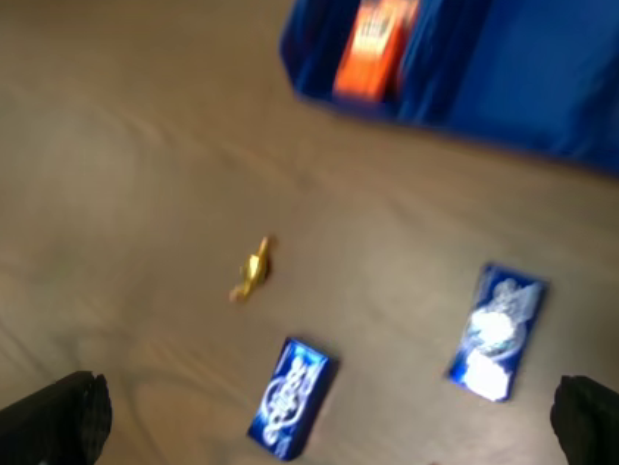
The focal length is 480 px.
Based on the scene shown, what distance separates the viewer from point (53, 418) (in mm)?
82

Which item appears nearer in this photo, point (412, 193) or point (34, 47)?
point (412, 193)

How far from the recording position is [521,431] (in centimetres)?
28.2

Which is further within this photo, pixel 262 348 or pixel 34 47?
pixel 34 47

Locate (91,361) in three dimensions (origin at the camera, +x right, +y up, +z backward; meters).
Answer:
(-0.200, -0.119, -0.455)

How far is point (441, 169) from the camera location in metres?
0.342

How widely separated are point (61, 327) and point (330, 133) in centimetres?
32.5

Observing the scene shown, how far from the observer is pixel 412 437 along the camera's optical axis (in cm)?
31.1

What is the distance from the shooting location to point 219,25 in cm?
48.0

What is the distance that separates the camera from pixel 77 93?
1.837 feet

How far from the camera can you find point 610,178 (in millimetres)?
289

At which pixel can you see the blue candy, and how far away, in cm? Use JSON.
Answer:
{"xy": [494, 333], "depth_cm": 27.9}

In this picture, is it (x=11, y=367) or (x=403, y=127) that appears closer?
(x=403, y=127)

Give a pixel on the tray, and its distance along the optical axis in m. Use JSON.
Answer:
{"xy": [603, 62], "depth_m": 0.299}

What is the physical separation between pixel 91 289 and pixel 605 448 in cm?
47.5

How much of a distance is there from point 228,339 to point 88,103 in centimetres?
32.9

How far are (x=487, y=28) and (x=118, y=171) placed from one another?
36.8 cm

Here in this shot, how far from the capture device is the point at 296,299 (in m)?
0.372

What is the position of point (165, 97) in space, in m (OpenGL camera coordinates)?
(-0.144, 0.135, -0.491)
